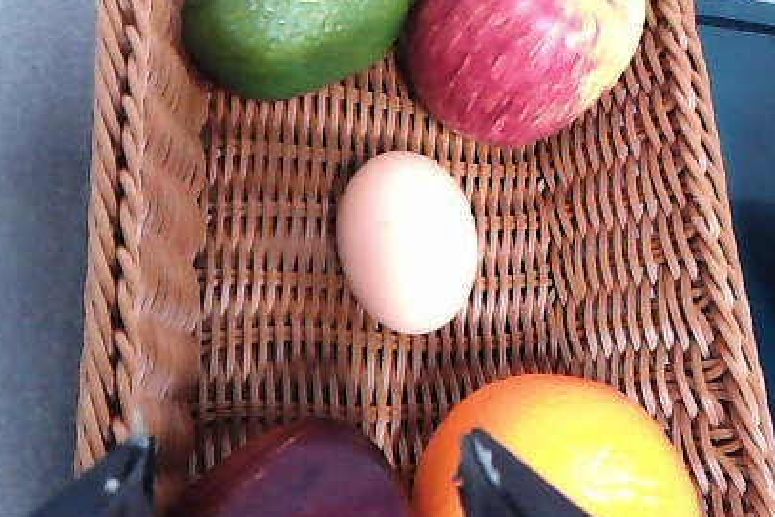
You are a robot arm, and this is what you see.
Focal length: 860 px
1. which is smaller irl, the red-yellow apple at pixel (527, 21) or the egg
The egg.
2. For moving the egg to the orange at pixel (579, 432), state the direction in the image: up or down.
Down.
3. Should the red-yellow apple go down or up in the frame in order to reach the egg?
Down.
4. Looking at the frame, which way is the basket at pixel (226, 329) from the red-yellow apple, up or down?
Down.
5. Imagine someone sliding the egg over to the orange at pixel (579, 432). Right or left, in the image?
Right.
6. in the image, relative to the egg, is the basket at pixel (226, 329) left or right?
Left.
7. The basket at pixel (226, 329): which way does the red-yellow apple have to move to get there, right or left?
Left.
